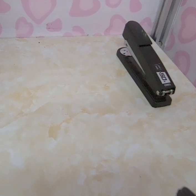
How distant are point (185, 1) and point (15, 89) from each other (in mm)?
398

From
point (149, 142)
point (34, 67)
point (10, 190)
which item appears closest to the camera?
point (10, 190)

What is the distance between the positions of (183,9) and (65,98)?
344 millimetres

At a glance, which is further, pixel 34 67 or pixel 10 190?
pixel 34 67

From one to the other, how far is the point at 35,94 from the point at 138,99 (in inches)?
6.17

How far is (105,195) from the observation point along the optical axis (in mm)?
188

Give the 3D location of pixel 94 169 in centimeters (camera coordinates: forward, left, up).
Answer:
(20.5, 0.5, -7.3)

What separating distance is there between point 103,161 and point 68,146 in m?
0.043

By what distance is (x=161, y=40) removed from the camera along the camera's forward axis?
1.623 ft

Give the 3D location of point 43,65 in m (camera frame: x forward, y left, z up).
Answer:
(0.327, 0.100, 0.056)

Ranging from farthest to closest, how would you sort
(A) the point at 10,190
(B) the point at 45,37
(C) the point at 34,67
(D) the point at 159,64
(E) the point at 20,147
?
(B) the point at 45,37
(C) the point at 34,67
(D) the point at 159,64
(E) the point at 20,147
(A) the point at 10,190

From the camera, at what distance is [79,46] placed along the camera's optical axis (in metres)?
0.386

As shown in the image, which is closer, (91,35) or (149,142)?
(149,142)

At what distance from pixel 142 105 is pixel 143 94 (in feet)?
0.075

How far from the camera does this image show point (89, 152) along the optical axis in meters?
0.219

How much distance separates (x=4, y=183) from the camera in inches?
7.14

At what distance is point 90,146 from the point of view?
225 millimetres

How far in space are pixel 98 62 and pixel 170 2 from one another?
0.232m

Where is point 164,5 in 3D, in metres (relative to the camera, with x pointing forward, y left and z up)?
(0.443, -0.153, 0.202)

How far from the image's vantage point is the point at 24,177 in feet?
0.620

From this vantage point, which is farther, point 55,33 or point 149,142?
point 55,33

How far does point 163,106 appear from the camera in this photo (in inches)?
11.35

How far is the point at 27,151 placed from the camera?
209 mm
